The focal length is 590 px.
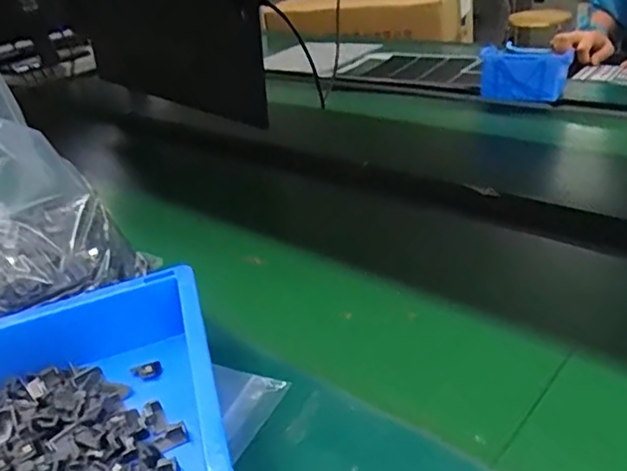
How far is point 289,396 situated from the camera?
41.0 centimetres

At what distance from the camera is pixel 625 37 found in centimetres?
120.7

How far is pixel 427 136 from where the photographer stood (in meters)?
0.970

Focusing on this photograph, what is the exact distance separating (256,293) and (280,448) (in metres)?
0.174

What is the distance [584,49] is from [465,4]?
0.660 m

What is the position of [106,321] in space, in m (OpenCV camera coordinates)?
(-0.155, 0.064, 0.439)

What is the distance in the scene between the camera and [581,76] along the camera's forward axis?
102.3cm

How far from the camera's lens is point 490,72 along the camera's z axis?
0.894 meters

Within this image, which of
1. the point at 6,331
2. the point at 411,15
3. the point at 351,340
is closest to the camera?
the point at 6,331

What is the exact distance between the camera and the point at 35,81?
1.475m

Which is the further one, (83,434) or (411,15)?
(411,15)

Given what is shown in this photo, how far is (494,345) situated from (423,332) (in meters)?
0.056

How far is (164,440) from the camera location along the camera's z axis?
37.4 centimetres

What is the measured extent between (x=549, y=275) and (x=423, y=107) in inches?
15.44

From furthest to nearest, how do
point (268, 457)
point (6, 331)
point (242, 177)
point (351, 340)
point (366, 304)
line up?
point (242, 177), point (366, 304), point (351, 340), point (6, 331), point (268, 457)

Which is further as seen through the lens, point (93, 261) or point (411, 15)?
point (411, 15)

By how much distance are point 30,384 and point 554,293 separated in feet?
1.879

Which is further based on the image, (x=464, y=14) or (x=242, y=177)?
(x=464, y=14)

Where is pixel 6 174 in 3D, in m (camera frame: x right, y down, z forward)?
(-0.261, -0.052, 0.501)

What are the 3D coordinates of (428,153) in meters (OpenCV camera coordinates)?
(0.193, -0.137, 0.989)

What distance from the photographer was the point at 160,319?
45.4 cm

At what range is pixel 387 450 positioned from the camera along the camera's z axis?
373mm

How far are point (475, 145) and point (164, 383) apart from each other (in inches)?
28.26
